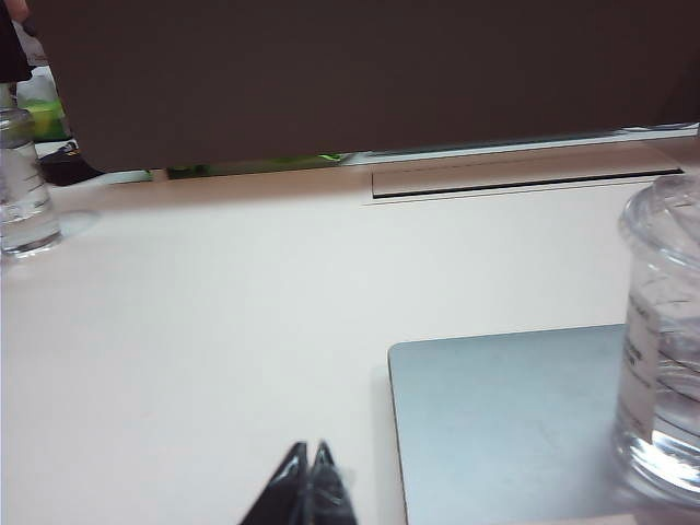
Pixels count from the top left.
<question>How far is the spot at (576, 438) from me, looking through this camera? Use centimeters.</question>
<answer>Approx. 25.2cm</answer>
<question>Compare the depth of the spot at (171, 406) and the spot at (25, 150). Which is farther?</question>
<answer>The spot at (25, 150)</answer>
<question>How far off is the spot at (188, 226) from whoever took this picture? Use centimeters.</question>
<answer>Approx. 57.4cm</answer>
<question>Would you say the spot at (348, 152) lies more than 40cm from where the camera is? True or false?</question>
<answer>True</answer>
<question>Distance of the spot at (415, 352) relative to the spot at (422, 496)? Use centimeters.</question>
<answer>Approx. 10.1cm</answer>
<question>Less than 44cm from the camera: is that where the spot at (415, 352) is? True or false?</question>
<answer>True</answer>
